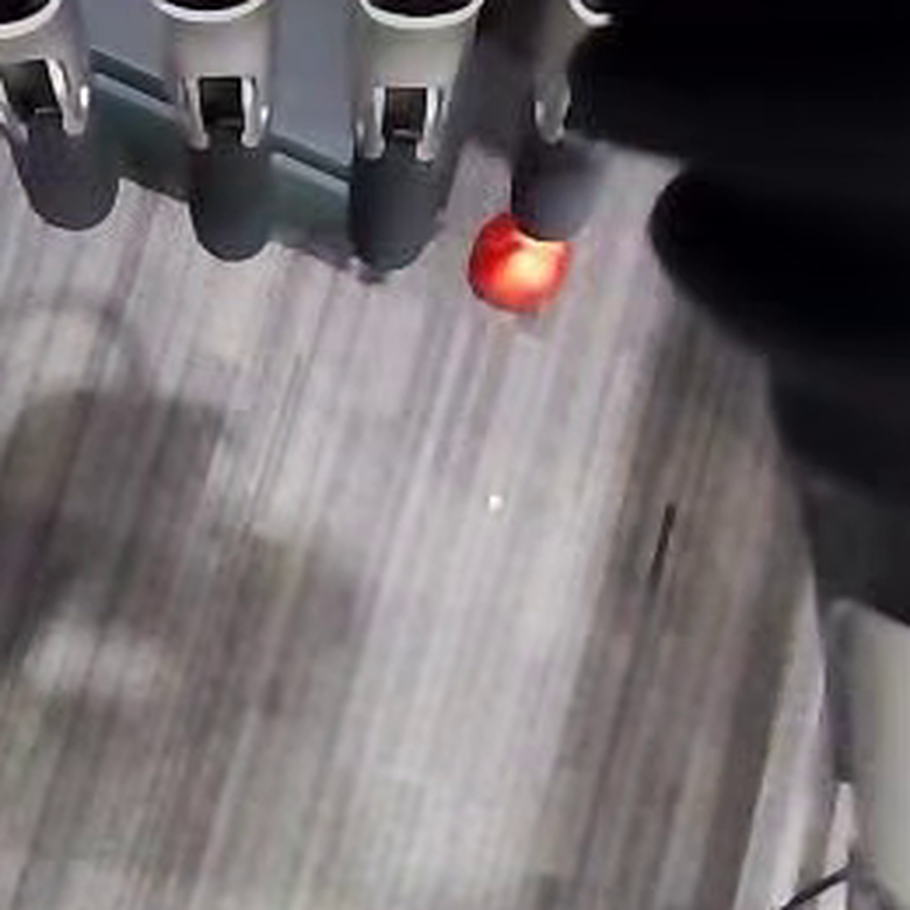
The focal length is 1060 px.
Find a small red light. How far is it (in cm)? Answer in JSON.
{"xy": [519, 271], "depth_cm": 67.4}
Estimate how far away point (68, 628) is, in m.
0.615
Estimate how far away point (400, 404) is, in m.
0.687
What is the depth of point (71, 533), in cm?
61.3
